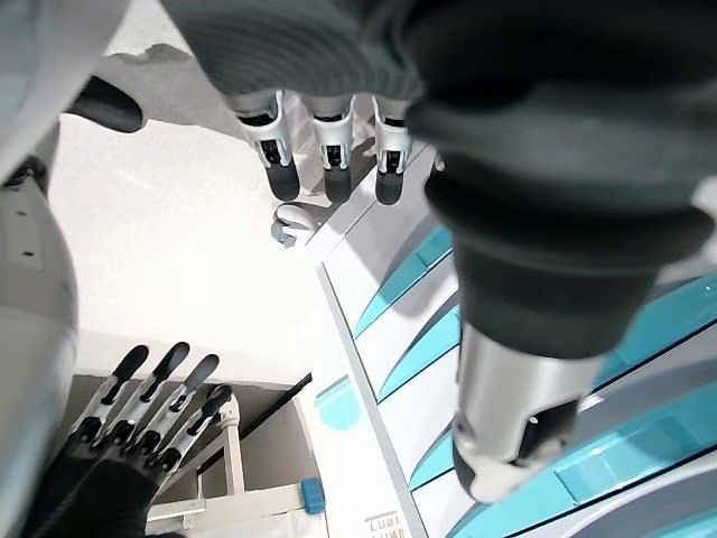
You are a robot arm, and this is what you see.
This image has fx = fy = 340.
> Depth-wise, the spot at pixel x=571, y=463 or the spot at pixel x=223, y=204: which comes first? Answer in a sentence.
Of the spot at pixel x=223, y=204 and the spot at pixel x=571, y=463, the one nearer the lens is the spot at pixel x=571, y=463.
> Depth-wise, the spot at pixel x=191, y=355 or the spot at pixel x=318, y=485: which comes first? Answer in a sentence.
Of the spot at pixel x=318, y=485 and the spot at pixel x=191, y=355, the one nearer the lens is the spot at pixel x=191, y=355.
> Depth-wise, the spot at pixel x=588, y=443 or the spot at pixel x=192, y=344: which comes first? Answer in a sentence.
Of the spot at pixel x=192, y=344 and the spot at pixel x=588, y=443, the one nearer the lens is the spot at pixel x=588, y=443.
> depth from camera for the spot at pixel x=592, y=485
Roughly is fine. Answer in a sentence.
Judging by eye, the spot at pixel x=592, y=485 is 301 mm from the camera.
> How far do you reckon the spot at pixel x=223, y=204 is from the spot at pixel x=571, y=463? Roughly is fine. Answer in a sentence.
The Euclidean distance from the spot at pixel x=223, y=204 to the spot at pixel x=571, y=463 measures 778 mm.
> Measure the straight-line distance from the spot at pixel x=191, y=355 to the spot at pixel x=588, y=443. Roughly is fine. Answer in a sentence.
The distance from the spot at pixel x=191, y=355 to the spot at pixel x=588, y=443 is 1115 mm.
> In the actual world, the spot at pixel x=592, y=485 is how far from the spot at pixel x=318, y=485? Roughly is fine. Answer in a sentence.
From the spot at pixel x=592, y=485 to the spot at pixel x=318, y=485 it is 1307 mm.
